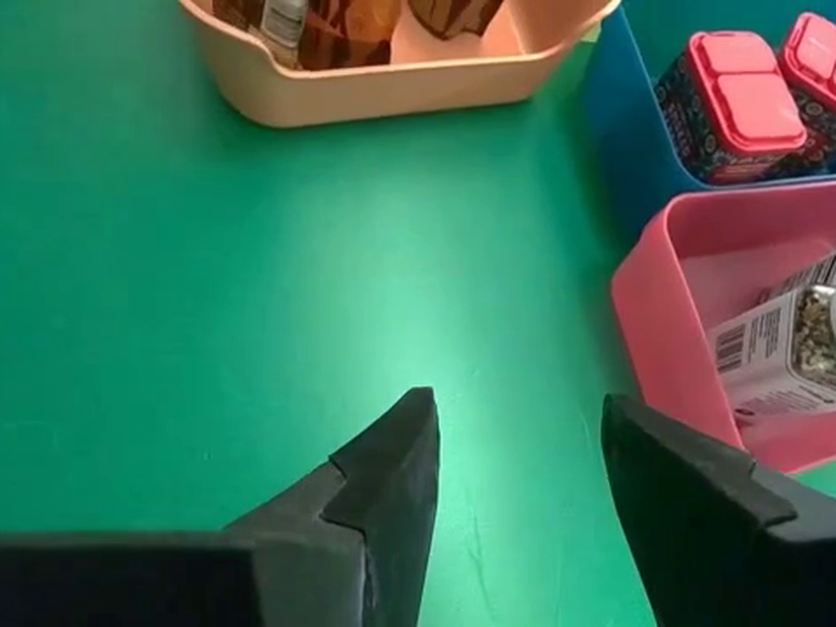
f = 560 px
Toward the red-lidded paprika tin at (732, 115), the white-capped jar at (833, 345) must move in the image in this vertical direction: up.
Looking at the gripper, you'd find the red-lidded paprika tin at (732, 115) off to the right in this shot.
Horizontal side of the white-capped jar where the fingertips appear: left
